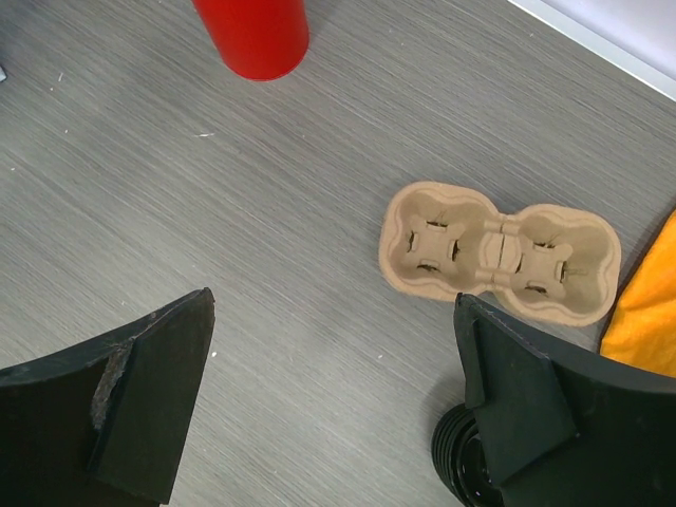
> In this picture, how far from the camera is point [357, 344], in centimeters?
~42.9 centimetres
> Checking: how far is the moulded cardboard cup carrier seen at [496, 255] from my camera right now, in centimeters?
~37.0 centimetres
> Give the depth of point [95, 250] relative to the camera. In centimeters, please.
~45.0 centimetres
